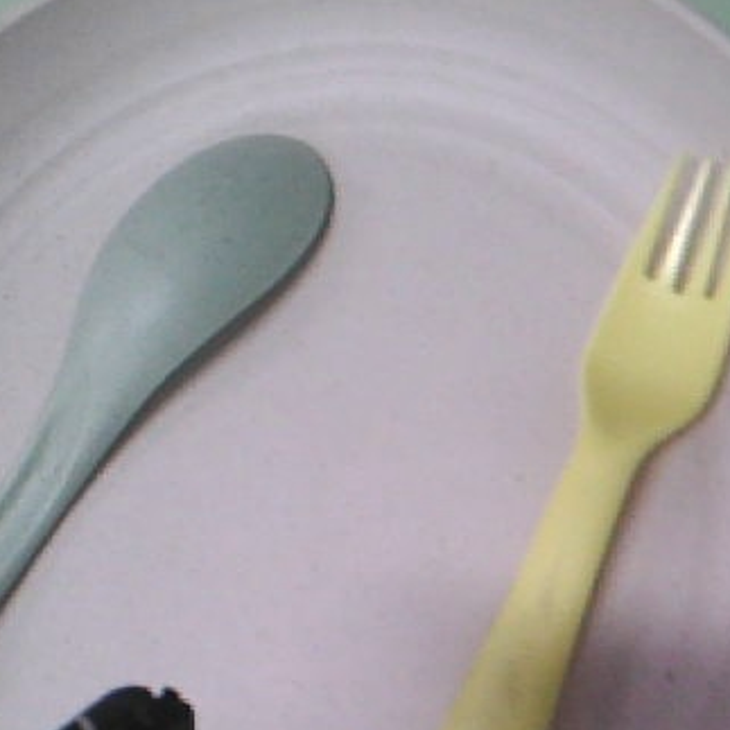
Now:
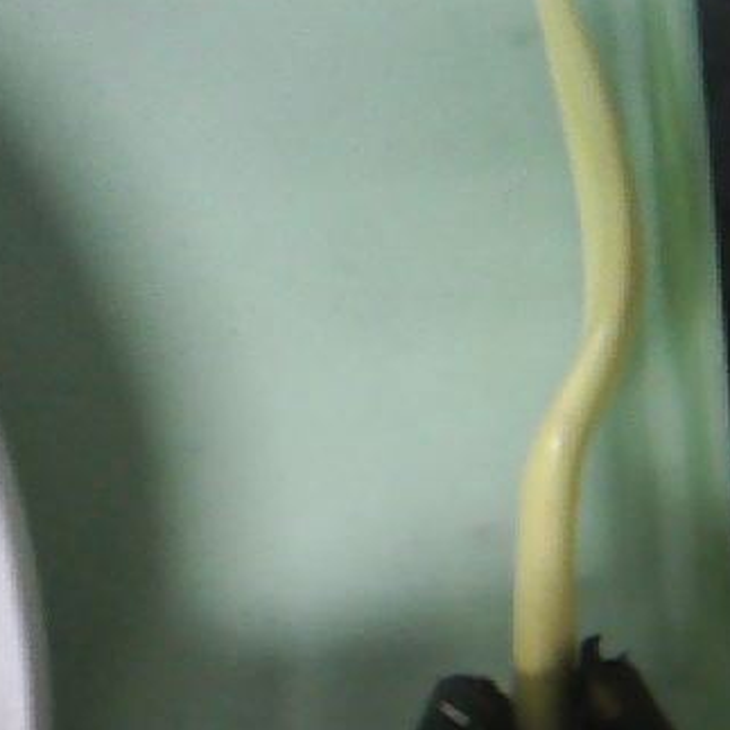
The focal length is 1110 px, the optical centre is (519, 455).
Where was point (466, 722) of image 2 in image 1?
on the gripper
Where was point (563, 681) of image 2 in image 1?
on the gripper
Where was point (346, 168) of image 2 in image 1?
out of view
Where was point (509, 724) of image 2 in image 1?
on the gripper
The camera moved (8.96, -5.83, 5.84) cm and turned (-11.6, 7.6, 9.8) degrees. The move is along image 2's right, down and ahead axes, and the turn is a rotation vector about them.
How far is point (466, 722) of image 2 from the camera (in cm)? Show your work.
In image 1: it moves with the camera, so can't triangulate
Estimated depth ≈ 9.9 cm
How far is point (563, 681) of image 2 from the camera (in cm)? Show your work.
In image 1: it moves with the camera, so can't triangulate
Estimated depth ≈ 11.1 cm
